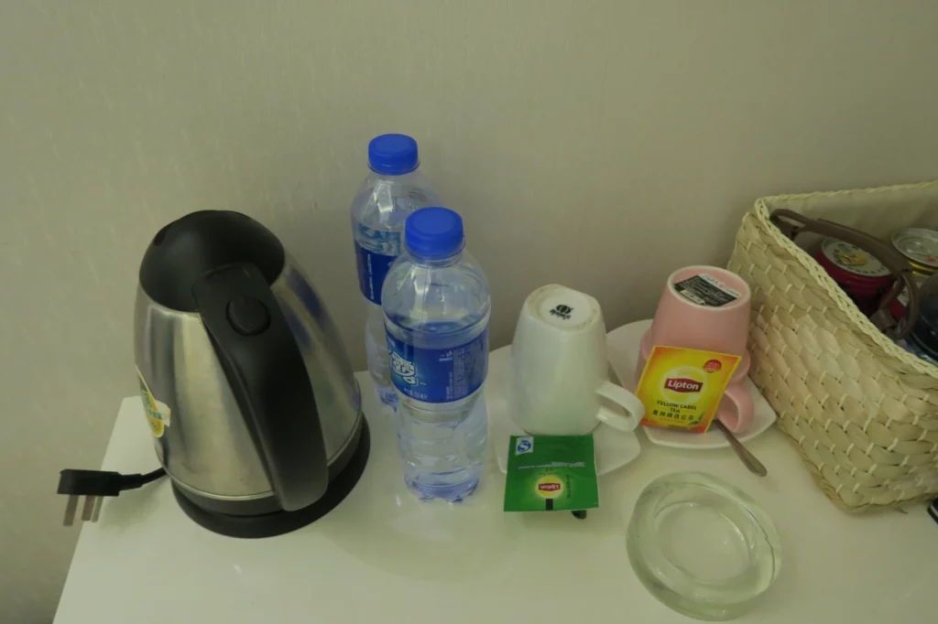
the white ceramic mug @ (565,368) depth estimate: 559 mm
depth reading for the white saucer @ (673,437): 607 mm
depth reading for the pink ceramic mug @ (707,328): 577 mm
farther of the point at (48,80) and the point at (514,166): the point at (514,166)
